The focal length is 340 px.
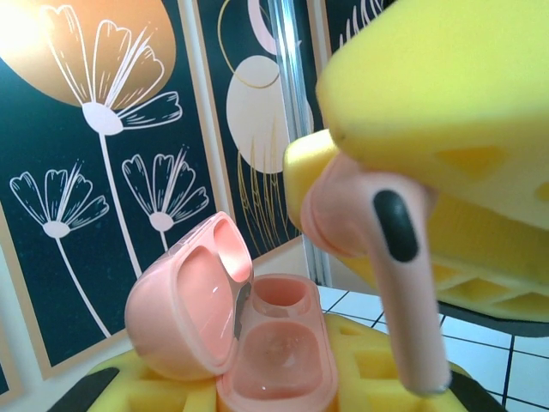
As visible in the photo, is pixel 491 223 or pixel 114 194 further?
pixel 114 194

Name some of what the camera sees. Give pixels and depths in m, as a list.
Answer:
- salmon-pink charging case (279, 360): 0.065 m

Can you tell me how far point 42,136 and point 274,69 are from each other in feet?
1.650

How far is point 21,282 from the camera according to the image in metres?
0.394

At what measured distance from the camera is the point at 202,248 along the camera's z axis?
7.7 cm

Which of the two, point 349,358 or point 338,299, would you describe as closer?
point 349,358

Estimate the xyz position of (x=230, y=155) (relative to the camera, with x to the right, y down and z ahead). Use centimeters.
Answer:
(-8.2, -10.0, 65.3)

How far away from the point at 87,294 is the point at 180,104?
0.325 meters

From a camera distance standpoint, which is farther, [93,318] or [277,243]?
[277,243]

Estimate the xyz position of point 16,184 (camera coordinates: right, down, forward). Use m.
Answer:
(-0.298, -0.027, 0.391)

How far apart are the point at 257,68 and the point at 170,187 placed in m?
0.336

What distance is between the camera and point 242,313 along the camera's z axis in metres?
0.078

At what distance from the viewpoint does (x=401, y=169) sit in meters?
0.037

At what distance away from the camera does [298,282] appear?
0.326 feet

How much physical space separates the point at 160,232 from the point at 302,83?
465 millimetres

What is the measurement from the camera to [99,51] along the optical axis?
1.519 feet

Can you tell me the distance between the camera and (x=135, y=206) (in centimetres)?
50.5

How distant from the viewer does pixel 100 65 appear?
0.465m
